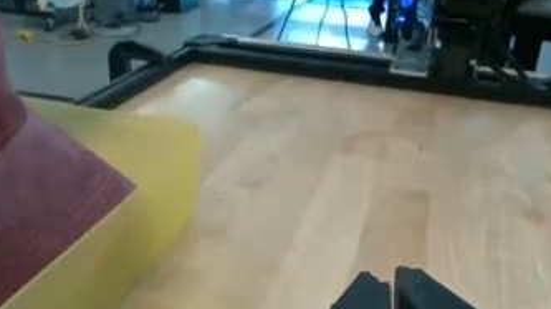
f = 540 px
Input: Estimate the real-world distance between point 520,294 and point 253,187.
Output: approximately 0.226 meters
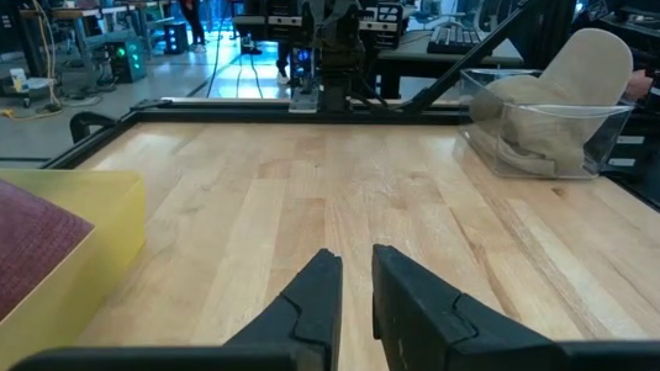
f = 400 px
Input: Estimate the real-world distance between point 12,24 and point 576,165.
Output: approximately 4.992 meters
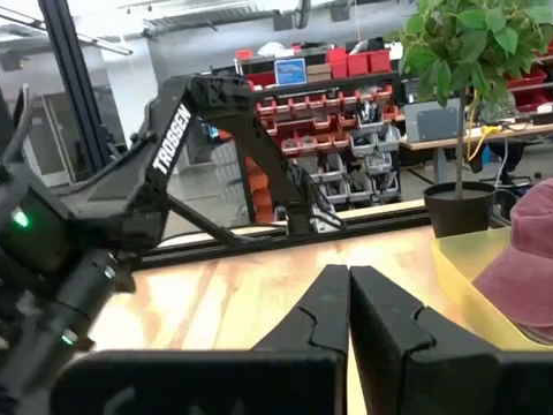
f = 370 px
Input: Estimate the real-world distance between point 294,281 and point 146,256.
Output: approximately 0.376 meters
